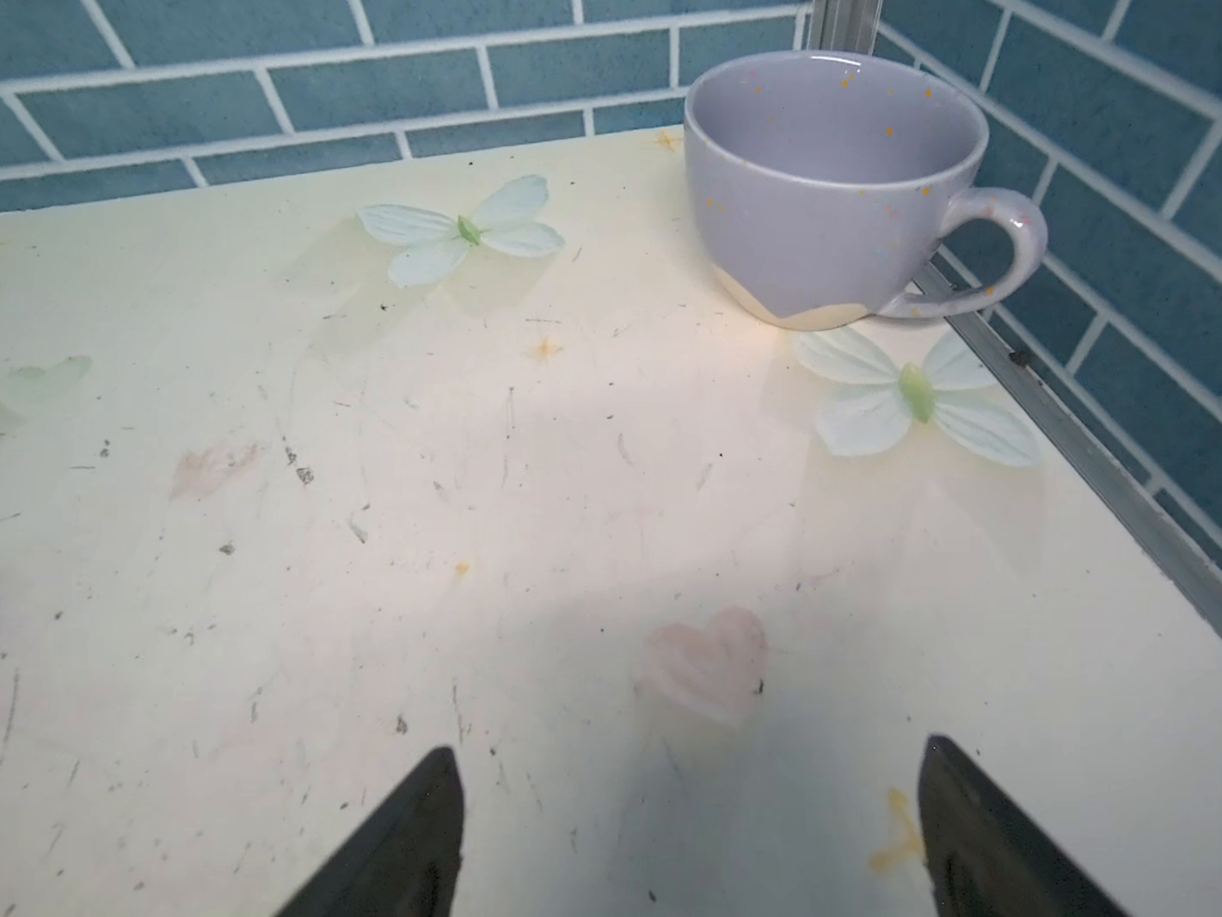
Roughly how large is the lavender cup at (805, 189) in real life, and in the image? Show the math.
True span ≈ 10.3 cm
Edge pixels: (692, 202), (976, 172)
Span in pixels = sqrt((976 - 692)^2 + (202 - 172)^2) = 286 px
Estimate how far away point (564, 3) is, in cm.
36.2
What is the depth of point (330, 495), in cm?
21.1
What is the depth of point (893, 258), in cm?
21.9
